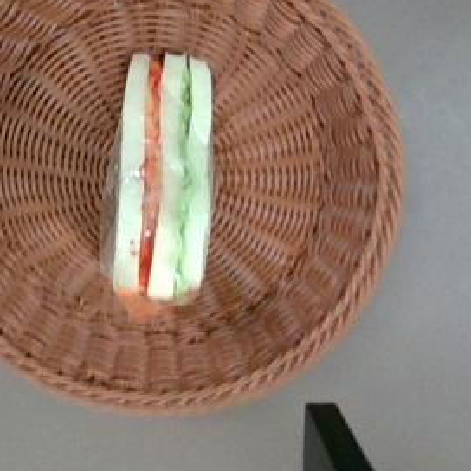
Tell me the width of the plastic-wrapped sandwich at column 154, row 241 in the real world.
5.3 centimeters.
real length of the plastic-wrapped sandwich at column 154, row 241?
14.7 centimeters.
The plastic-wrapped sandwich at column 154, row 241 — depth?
33.9 centimeters.
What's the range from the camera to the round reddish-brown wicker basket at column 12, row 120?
42.8 centimeters.
